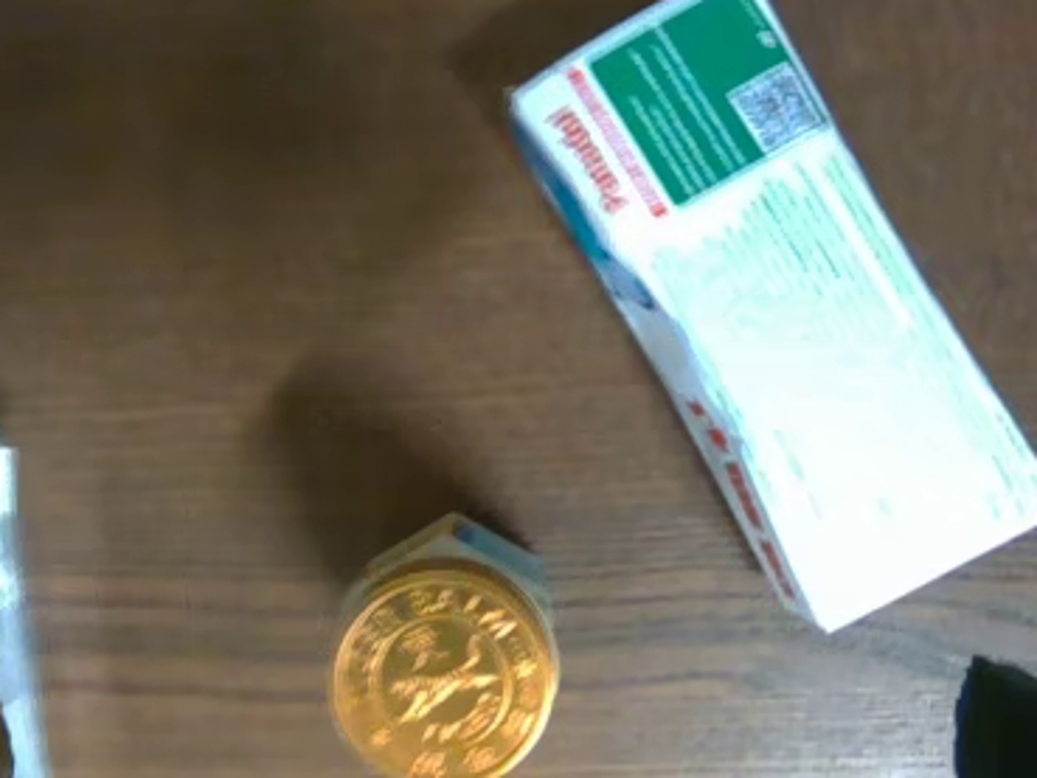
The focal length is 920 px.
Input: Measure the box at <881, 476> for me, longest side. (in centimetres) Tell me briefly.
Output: Estimated 12.1 cm.
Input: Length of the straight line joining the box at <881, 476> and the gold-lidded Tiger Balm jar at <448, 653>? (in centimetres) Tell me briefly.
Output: roughly 8.7 cm
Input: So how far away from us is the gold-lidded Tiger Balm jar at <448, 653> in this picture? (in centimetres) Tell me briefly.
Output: Approximately 15.7 cm.
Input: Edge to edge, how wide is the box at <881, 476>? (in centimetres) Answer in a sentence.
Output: It's about 5.1 cm across.
